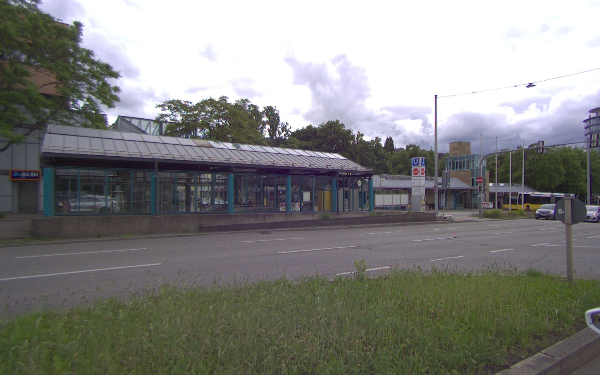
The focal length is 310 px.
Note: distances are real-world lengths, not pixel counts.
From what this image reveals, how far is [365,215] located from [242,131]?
42.9 ft

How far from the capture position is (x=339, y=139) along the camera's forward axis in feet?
189

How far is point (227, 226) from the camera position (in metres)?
14.5

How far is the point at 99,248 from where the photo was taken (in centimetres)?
879

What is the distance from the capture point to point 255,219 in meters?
16.2

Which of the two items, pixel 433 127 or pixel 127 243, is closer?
pixel 127 243

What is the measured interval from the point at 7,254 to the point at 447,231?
15.9 m

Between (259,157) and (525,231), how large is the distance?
14071 mm

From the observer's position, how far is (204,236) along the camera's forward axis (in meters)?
11.9

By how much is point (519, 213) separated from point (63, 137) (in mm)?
37957

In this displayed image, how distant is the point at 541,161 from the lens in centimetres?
6157

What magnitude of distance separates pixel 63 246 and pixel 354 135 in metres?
59.6

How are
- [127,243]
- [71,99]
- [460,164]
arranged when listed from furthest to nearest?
1. [460,164]
2. [71,99]
3. [127,243]

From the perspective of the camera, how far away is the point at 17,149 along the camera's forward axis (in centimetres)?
2267

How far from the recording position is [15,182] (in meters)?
22.7

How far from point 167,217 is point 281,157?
762 centimetres

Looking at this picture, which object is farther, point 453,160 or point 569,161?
point 569,161

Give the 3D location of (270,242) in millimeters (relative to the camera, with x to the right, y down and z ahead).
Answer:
(-1052, 1707, 10312)

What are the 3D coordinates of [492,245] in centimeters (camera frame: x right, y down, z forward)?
(613, 172, 993)

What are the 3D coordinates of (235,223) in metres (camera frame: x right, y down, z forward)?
(-3.22, 1.54, 14.75)

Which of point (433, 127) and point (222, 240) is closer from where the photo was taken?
point (222, 240)

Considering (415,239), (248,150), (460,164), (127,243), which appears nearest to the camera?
(127,243)

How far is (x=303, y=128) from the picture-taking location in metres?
66.2
